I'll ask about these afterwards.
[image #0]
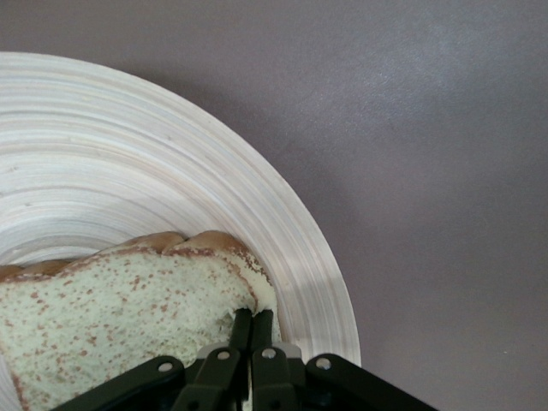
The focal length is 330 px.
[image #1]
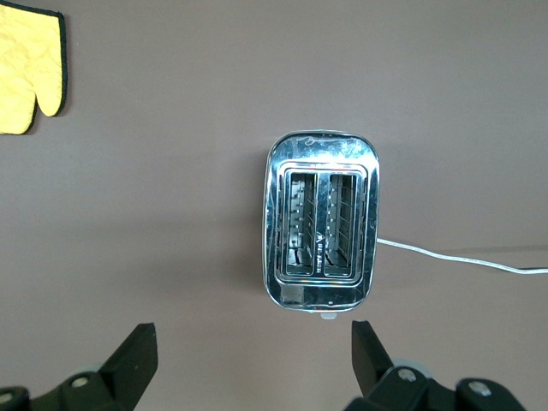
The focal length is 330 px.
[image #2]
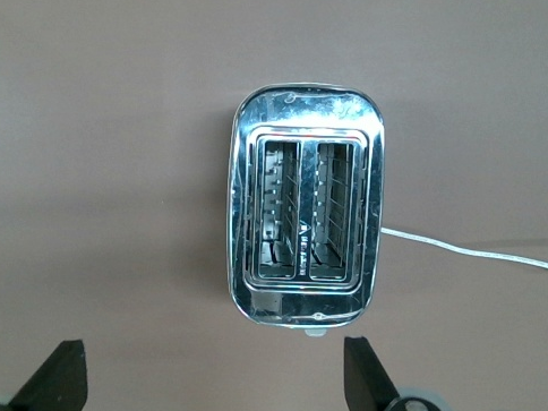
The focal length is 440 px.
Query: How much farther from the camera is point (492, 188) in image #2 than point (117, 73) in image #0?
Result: 50.1 cm.
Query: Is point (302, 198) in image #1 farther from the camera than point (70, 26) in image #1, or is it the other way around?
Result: Point (70, 26) in image #1.
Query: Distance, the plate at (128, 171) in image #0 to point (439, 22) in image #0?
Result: ~18.3 cm.
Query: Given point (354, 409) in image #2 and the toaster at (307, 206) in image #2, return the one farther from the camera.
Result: The toaster at (307, 206) in image #2.
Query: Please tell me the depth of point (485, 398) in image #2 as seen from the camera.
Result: ~68.6 cm.
